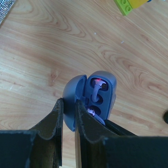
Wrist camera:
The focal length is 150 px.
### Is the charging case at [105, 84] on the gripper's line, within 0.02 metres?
nope

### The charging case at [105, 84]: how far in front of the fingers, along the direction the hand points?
That'd be 0.007 metres.

